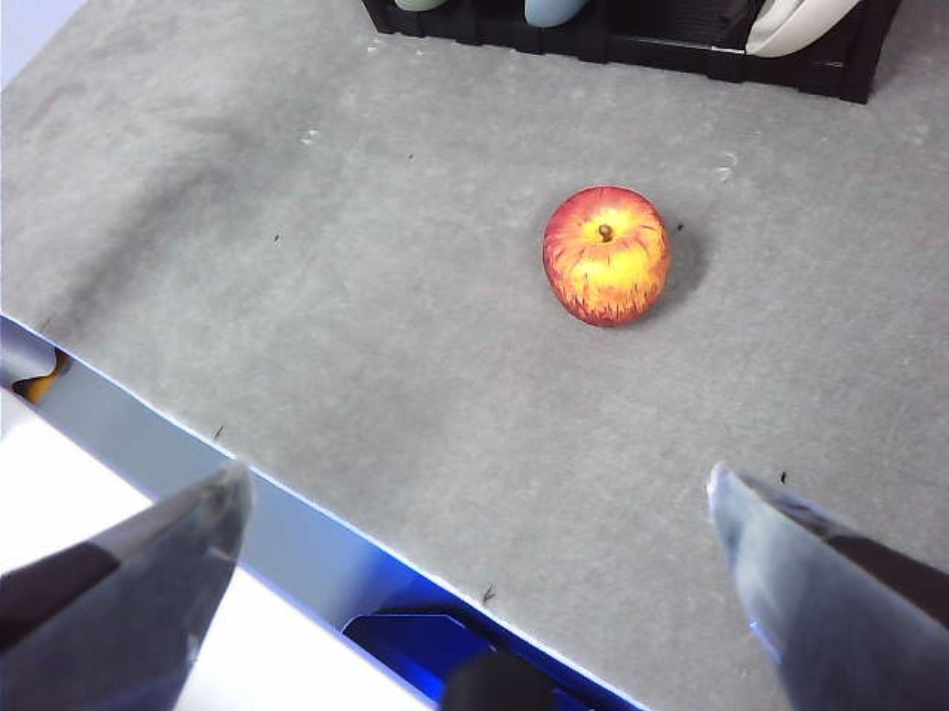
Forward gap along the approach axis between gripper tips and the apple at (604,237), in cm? I'd say 24.4cm.
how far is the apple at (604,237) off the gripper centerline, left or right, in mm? 64mm right, roughly.
